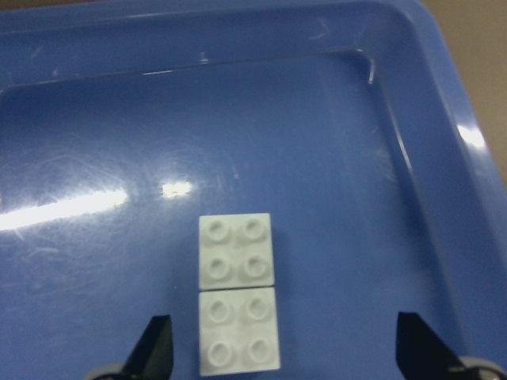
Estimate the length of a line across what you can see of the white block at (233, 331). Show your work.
True span ~ 3.2 cm
Endpoints: (200, 334), (277, 328)
Span in the image = sqrt((277 - 200)**2 + (334 - 328)**2) = 77 px
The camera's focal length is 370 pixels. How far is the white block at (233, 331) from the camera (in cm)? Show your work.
Distance = focal length * true span / span in the image = 370 * 3.2 / 77 = 15.4 cm
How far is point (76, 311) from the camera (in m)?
0.168
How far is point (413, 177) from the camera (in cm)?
20.0
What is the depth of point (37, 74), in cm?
20.2
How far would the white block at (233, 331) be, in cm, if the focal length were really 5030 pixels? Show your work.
Distance = focal length * true span / span in the image = 5030 * 3.2 / 77 = 209.0 cm
